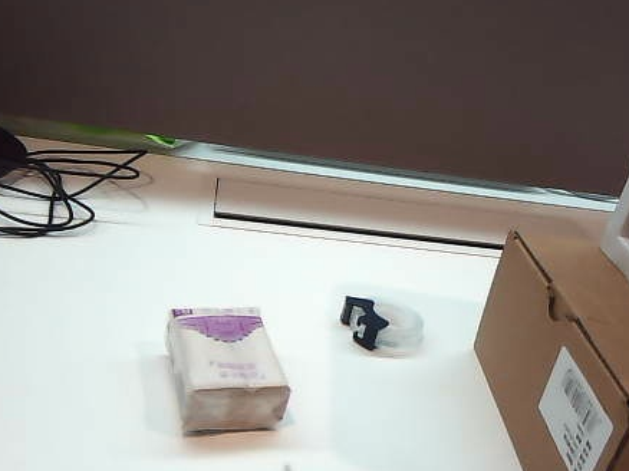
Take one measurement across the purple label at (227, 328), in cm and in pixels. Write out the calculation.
Physical size ~ 3.9 cm
Endpoints: (185, 328), (257, 328)
Size in the image = 257 - 185 = 72 px
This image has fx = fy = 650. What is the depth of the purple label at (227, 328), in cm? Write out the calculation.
Distance from the camera = focal length * physical size / size in the image = 650 * 3.9 / 72 = 35.2 cm
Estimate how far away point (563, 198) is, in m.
0.76
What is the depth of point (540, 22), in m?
0.63
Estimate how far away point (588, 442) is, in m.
0.29
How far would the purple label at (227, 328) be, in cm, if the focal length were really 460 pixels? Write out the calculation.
Distance from the camera = focal length * physical size / size in the image = 460 * 3.9 / 72 = 24.9 cm
